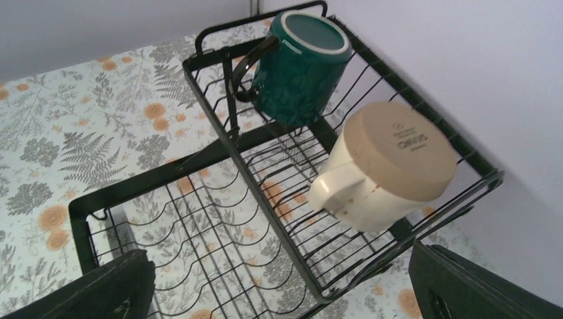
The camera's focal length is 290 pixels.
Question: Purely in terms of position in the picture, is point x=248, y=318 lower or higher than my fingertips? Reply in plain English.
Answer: Point x=248, y=318 is lower in the picture.

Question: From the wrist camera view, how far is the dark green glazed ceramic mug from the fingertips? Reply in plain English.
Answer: The dark green glazed ceramic mug lies roughly 20.2 cm from the fingertips.

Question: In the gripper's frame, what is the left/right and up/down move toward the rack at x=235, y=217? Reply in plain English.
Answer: The in-plane displacement from the gripper axis to the rack at x=235, y=217 amounts to 8.8 cm left and 21.1 cm down.

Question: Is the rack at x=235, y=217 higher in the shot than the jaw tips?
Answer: Yes.

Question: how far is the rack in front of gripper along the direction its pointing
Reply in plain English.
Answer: The remaining forward travel before the fingers are even with the rack is 31.0 cm.

